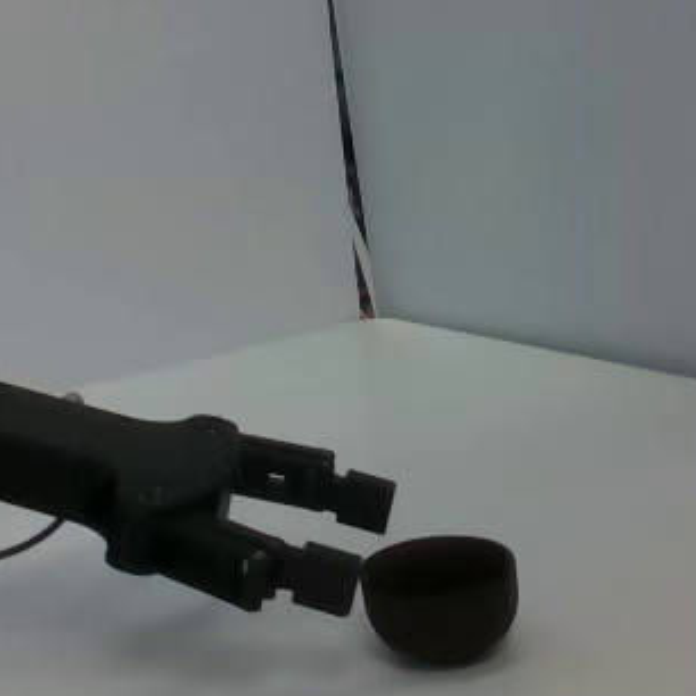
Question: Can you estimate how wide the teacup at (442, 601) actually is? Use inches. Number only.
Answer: 1.9

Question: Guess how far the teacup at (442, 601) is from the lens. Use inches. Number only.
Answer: 16.7

